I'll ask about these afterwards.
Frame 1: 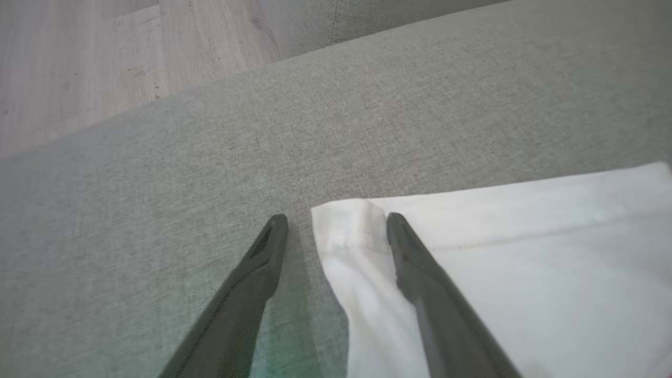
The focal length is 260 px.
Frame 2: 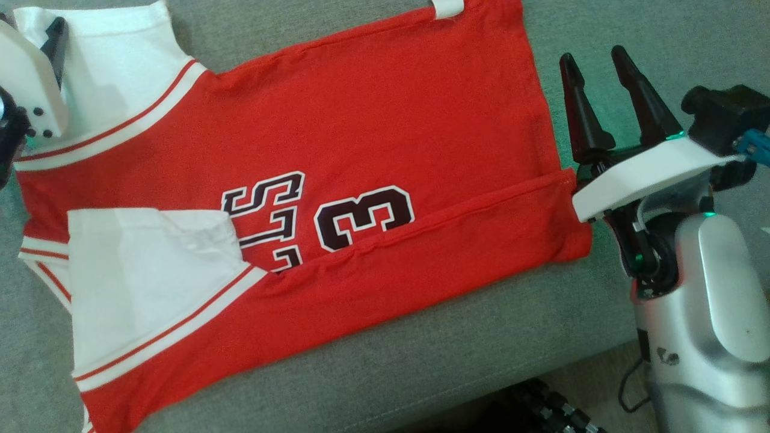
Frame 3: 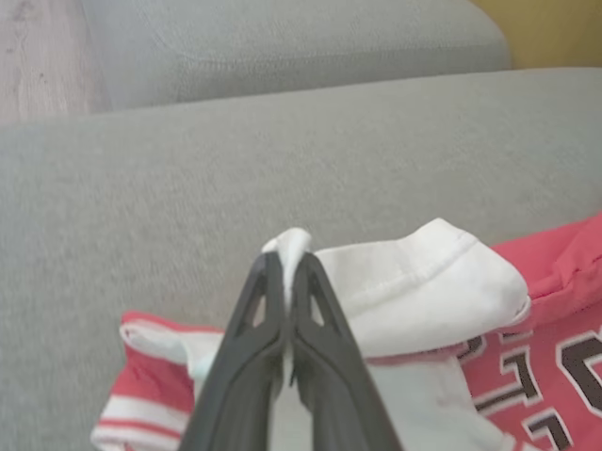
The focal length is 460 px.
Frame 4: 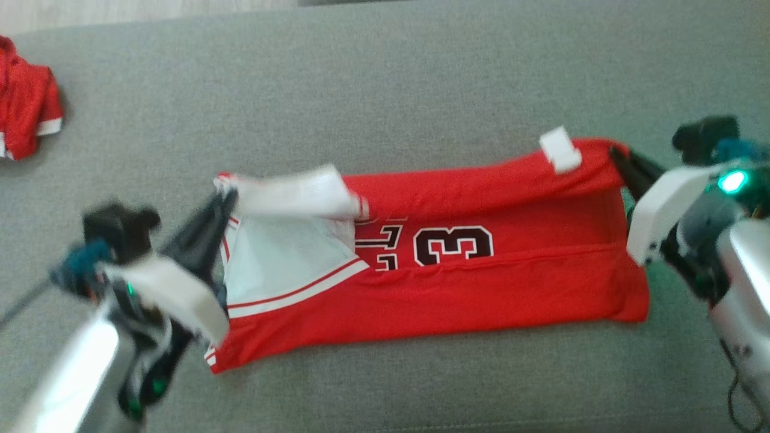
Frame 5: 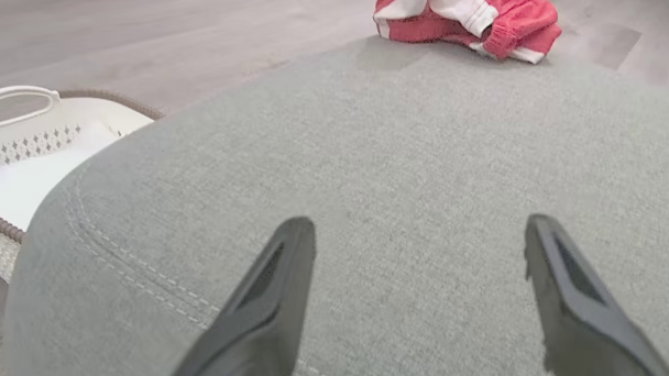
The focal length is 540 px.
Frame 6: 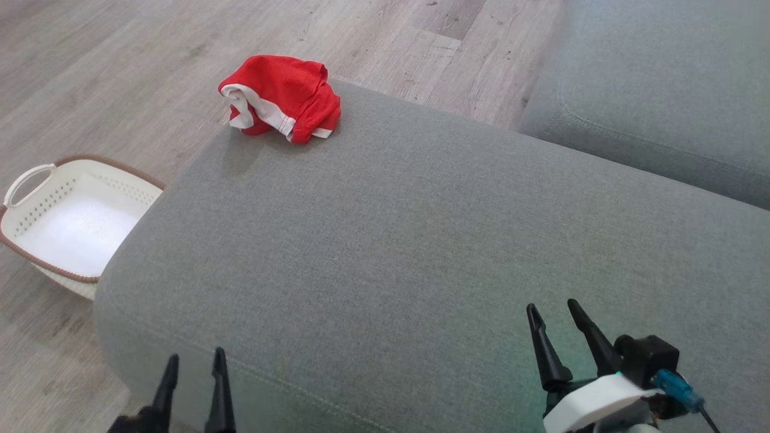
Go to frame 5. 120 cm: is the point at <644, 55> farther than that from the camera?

yes

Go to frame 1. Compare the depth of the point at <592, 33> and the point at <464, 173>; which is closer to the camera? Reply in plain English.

The point at <464, 173> is in front.

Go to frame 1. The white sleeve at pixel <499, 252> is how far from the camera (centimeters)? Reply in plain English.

Maybe 10.1 cm.

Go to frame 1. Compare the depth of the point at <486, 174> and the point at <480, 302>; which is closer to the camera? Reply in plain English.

Should be the point at <480, 302>.

